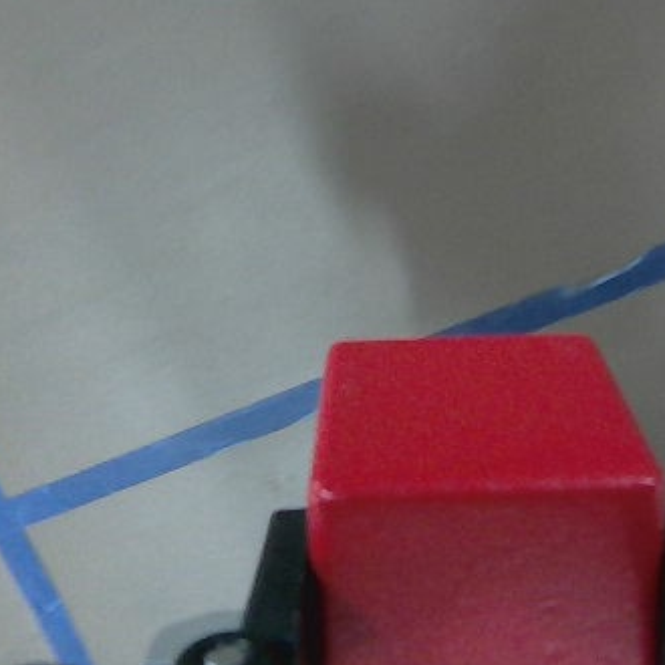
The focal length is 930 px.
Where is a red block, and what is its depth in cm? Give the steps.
Position in the image: (488, 500)
Opposite edges: (309, 519), (663, 519)
Size in pixels = 663 − 309 = 354 px
Real size ≈ 5.2 cm
Depth = focal length × real size ÷ size in pixels = 930 × 5.2 ÷ 354 = 13.7 cm
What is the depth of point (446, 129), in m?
0.27
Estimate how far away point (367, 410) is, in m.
0.16
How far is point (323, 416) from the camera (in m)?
0.16
